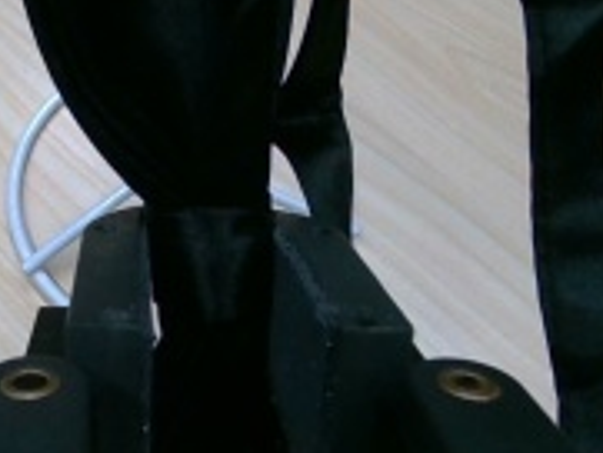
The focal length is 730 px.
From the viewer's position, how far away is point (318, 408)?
8.0cm

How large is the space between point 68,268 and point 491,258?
0.16m

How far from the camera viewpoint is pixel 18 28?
0.31m

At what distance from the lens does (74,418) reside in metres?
0.06

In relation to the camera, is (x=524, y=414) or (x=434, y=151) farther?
(x=434, y=151)

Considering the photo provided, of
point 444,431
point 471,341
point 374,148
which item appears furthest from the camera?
point 374,148

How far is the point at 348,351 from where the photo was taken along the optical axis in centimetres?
7.7

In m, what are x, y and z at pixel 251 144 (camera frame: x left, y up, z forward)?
(0.007, 0.011, 0.101)

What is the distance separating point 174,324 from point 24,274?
180mm

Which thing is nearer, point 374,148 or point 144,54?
point 144,54

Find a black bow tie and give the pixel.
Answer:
(171, 28)

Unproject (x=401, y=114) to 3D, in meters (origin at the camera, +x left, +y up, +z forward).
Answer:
(-0.040, 0.047, 0.320)

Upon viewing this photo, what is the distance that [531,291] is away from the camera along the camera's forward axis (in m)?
0.29

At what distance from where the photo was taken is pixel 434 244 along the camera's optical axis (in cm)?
29.5

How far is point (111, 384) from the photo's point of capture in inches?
2.89

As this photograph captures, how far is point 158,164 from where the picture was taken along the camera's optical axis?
3.97 inches

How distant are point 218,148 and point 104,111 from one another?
0.054 feet
